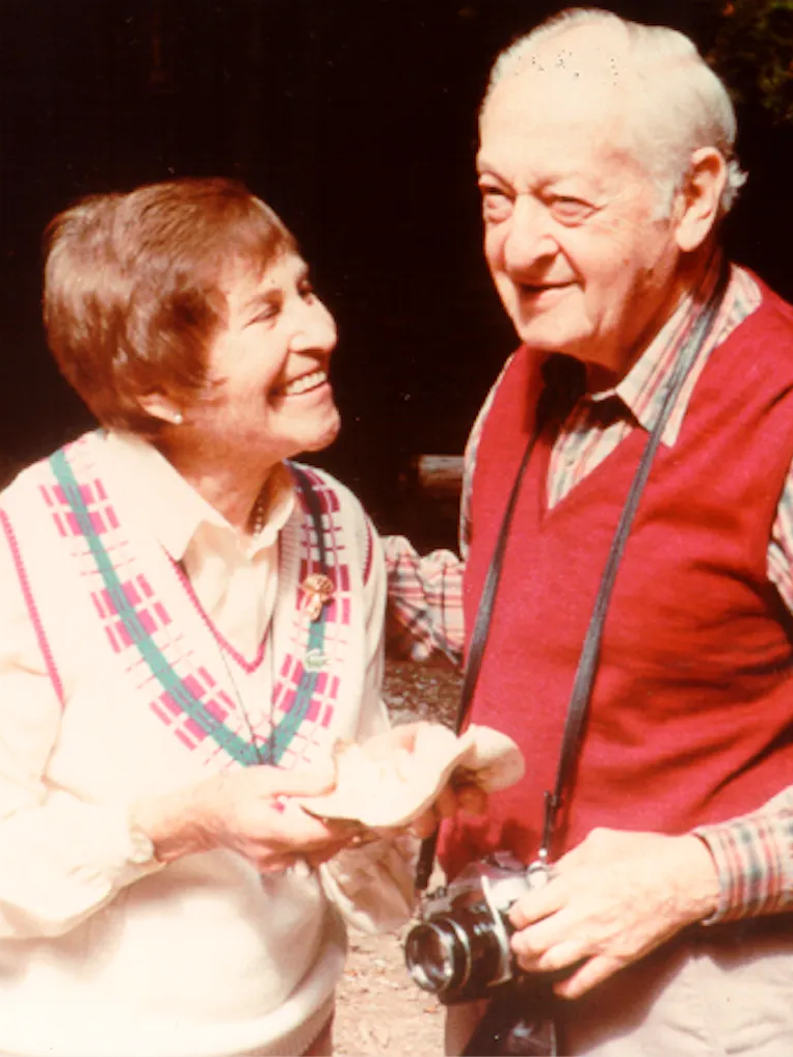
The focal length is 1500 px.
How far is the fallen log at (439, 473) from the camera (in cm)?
744.9
